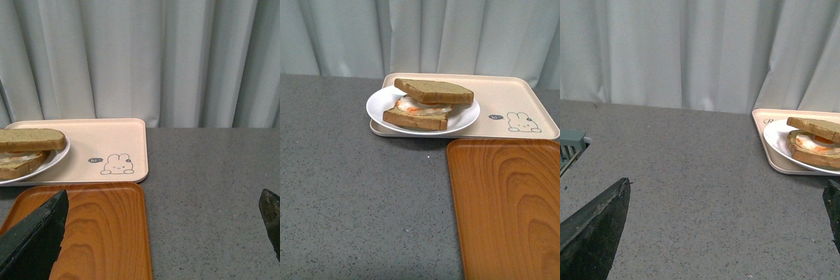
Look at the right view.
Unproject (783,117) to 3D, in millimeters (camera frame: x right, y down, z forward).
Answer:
(237, -65, 655)

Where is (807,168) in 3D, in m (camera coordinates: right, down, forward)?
(0.215, 0.057, 0.459)

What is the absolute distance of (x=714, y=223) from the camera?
0.35 meters

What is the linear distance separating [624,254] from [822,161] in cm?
36.3

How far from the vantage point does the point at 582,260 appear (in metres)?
0.07

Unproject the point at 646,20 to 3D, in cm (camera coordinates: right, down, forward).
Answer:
(-13.0, -28.7, 56.2)

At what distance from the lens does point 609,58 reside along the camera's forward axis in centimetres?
62.1

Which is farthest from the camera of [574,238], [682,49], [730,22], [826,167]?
[682,49]

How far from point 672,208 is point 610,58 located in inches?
17.79

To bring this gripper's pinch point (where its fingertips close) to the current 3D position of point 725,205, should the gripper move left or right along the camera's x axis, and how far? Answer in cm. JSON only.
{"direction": "right", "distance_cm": 3.0}

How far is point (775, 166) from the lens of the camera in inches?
17.71

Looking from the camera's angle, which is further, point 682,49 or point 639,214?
point 682,49

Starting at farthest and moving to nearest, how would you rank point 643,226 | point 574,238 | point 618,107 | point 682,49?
1. point 618,107
2. point 682,49
3. point 643,226
4. point 574,238

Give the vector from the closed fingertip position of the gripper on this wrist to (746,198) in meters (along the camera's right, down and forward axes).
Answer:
(0.067, 0.079, 0.293)

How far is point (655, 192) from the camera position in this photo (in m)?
0.40

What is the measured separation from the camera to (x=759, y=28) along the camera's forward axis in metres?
0.56

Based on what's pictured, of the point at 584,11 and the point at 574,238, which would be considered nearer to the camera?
the point at 574,238

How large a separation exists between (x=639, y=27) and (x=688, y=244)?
1.662ft

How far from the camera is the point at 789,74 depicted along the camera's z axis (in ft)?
1.99

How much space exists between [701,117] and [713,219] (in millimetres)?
353

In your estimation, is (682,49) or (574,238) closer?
(574,238)

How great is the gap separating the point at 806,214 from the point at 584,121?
0.55 meters

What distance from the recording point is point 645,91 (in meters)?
0.66

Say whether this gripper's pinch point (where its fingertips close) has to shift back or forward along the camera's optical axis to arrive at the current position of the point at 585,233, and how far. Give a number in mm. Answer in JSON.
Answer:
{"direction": "back", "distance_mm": 34}

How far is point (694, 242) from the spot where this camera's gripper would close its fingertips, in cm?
25.1

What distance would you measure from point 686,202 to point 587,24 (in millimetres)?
512

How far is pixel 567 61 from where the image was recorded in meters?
0.64
